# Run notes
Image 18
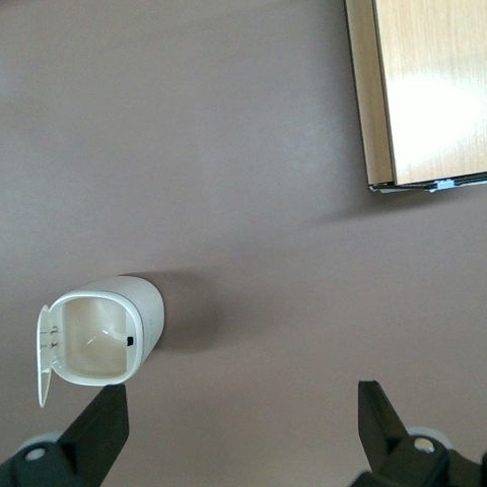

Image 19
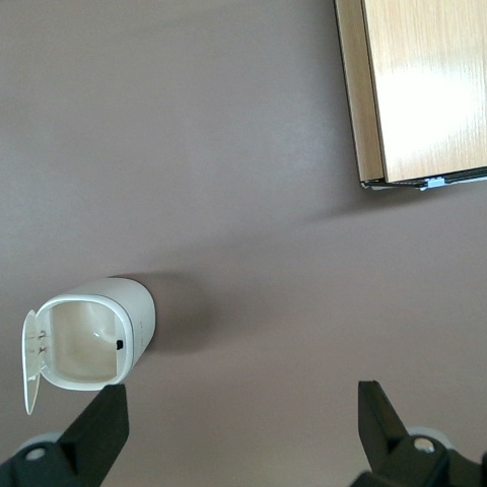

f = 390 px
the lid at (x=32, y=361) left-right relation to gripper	Left
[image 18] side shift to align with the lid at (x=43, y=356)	Left: 27 cm
